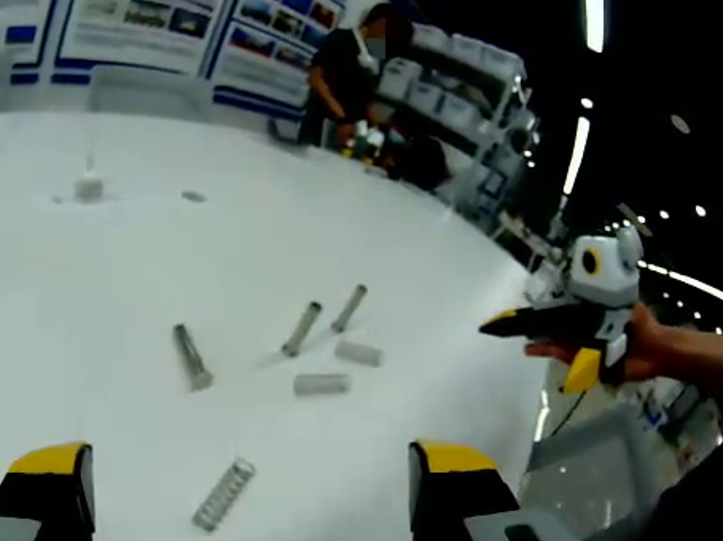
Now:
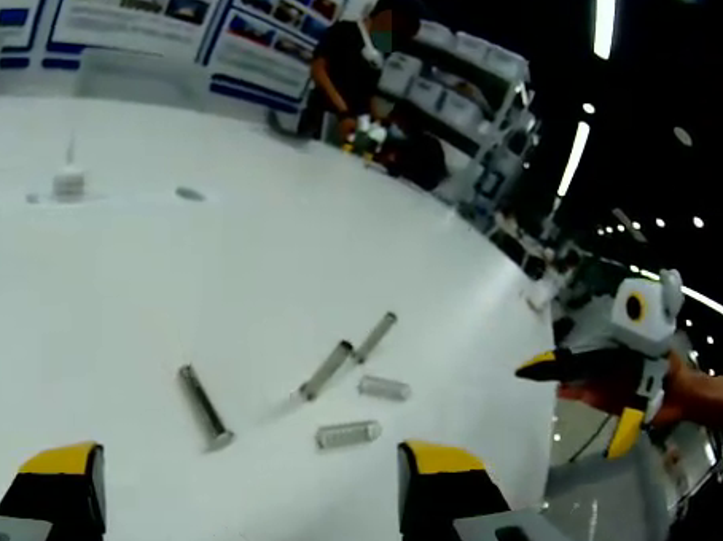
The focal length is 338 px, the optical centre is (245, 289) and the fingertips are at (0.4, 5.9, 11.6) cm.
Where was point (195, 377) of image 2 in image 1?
[190, 332]
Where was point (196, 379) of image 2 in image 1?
[190, 333]
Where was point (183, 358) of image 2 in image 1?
[177, 319]
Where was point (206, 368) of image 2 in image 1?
[199, 328]
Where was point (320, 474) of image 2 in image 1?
[297, 415]
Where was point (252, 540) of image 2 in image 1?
[233, 458]
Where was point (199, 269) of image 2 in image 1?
[201, 256]
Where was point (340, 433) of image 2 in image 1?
[314, 382]
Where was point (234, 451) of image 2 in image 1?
[218, 390]
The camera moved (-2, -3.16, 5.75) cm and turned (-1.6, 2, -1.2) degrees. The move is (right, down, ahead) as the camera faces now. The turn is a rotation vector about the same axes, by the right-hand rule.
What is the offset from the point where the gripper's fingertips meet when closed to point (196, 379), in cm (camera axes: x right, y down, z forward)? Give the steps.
In image 1: (190, 333)
Lens distortion: small
Corrected for the turn = (190, 333) rotated by (1.6, -2, 1.2) degrees = (177, 322)
Disparity in y = 322 − 379 = -57 px
Pixels from centre = 322 − 289 = 33 px
Depth = (focal length × move down − pixels from centre × move ahead) ÷ disparity = (338 × (-3.16) − 33 × 5.75) ÷ (-57) = (-1068.08 − 189.75) ÷ (-57) = -1257.83 ÷ (-57) = 22.1 cm
Right of the camera ≈ -3.3 cm
Down from the camera ≈ 6.1 cm
From the fingertips = (right, down, depth) − fingertips = (-3.3, 6.1, 22.1) − (0.4, 5.9, 11.6) = (-3.7, 0.2, 10.5) cm
Would closing now pinch that exact spot? no
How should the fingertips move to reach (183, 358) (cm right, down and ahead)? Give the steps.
In image 1: (177, 319)
Lens distortion: small
Corrected for the turn = (177, 319) rotated by (1.6, -2, 1.2) degrees = (164, 308)
Disparity in y = 308 − 358 = -50 px
Pixels from centre = 308 − 289 = 19 px
Depth = (focal length × move down − pixels from centre × move ahead) ÷ disparity = (338 × (-3.16) − 19 × 5.75) ÷ (-50) = (-1068.08 − 109.25) ÷ (-50) = -1177.33 ÷ (-50) = 23.5 cm
Right of the camera ≈ -4.4 cm
Down from the camera ≈ 5.0 cm
From the fingertips = (right, down, depth) − fingertips = (-4.4, 5.0, 23.5) − (0.4, 5.9, 11.6) = (-4.8, -0.9, 11.9) cm
Would closing now pinch that exact spot? no
